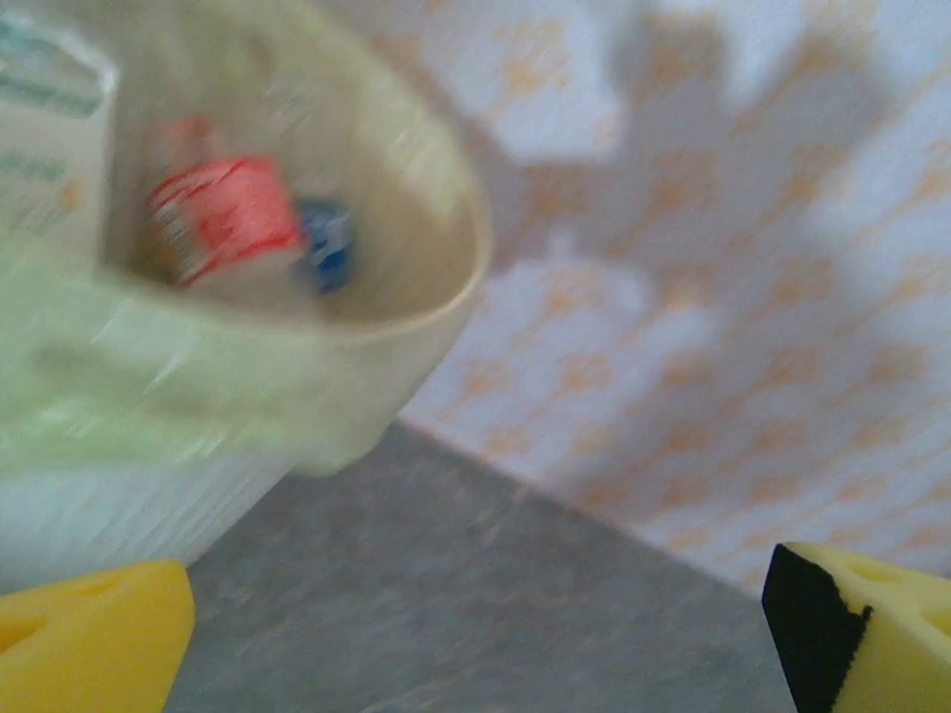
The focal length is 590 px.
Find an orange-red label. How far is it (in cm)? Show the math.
Pixel: (223, 214)
Opposite edges: (161, 235), (288, 195)
Apparent span = sqrt((288 - 161)^2 + (235 - 195)^2) = 133 px
Real span: about 6.0 cm
Depth = focal length * real span / apparent span = 590 * 6.0 / 133 = 26.6 cm
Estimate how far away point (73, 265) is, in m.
0.143
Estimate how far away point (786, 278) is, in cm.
47.8
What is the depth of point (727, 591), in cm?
76.7
